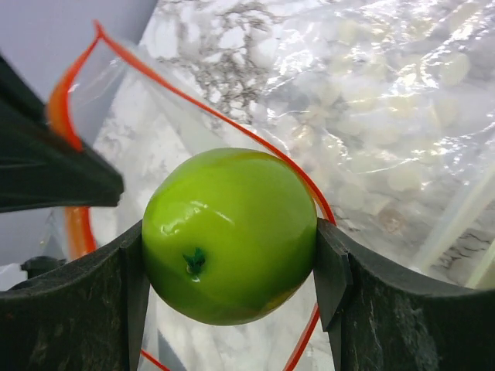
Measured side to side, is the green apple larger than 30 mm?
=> yes
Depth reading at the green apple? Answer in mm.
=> The estimated depth of the green apple from the camera is 105 mm.
